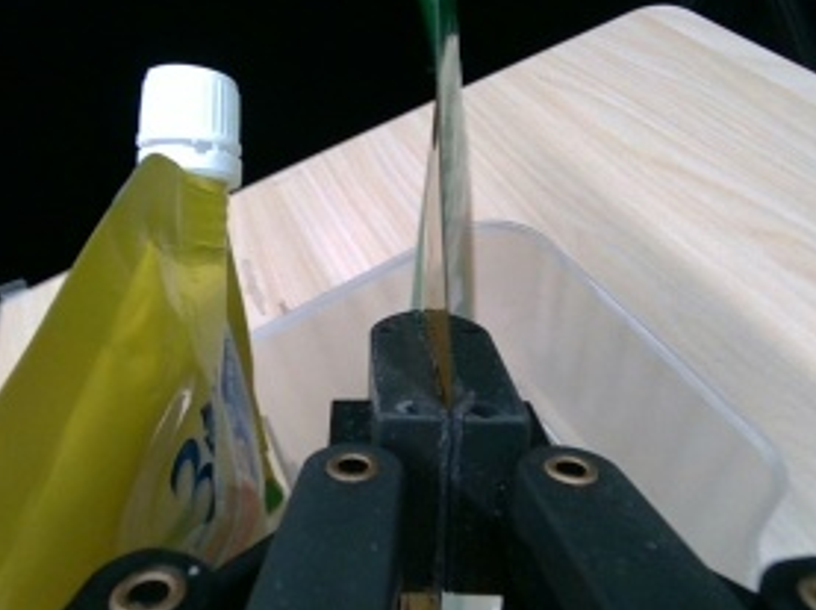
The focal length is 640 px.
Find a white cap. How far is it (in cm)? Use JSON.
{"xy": [190, 113], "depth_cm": 12.2}
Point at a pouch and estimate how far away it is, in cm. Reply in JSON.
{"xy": [89, 461], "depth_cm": 6.6}
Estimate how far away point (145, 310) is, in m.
0.094
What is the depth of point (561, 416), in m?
0.268
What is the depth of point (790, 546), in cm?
22.7
